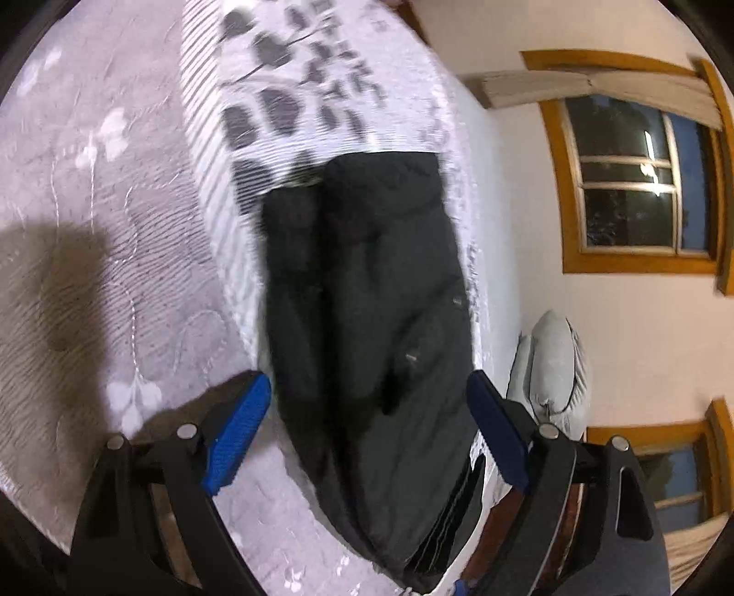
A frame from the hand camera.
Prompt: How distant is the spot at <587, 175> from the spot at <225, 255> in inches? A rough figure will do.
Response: From the spot at <225, 255> to the spot at <587, 175> it is 95in.

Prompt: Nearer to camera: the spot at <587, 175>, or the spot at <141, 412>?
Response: Of the spot at <587, 175> and the spot at <141, 412>, the shallower in depth is the spot at <141, 412>.

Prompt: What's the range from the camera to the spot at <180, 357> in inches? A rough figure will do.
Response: Seen from the camera, the spot at <180, 357> lies at a depth of 4in.

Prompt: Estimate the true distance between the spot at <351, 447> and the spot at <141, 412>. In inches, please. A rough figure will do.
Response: Going straight from the spot at <351, 447> to the spot at <141, 412> covers 4in.

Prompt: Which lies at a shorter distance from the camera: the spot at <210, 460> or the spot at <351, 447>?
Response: Measured from the camera, the closer of the spot at <210, 460> and the spot at <351, 447> is the spot at <210, 460>.

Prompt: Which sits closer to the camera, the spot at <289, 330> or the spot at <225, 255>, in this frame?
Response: In this photo, of the spot at <289, 330> and the spot at <225, 255>, the one closer to the camera is the spot at <225, 255>.

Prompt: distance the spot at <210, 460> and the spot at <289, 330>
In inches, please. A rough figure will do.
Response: The distance from the spot at <210, 460> to the spot at <289, 330> is 3in.

